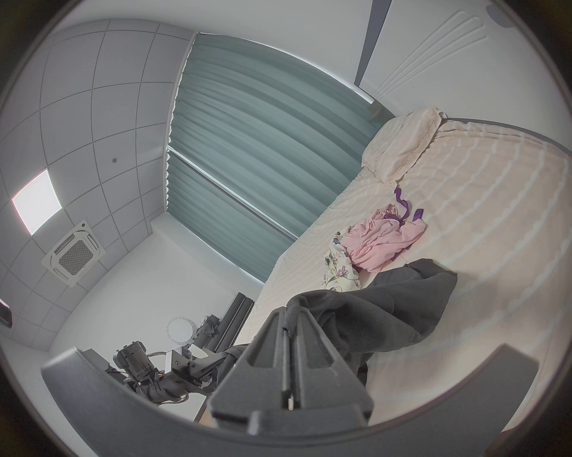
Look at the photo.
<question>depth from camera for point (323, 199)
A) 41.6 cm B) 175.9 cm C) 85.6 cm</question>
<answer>B</answer>
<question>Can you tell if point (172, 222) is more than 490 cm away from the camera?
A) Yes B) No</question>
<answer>B</answer>
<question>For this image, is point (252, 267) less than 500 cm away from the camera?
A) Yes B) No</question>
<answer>A</answer>
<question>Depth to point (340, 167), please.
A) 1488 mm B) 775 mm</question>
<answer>A</answer>
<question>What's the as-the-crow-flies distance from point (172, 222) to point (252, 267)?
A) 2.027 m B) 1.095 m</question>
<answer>A</answer>
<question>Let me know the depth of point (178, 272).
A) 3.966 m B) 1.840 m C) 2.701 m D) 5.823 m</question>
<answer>C</answer>
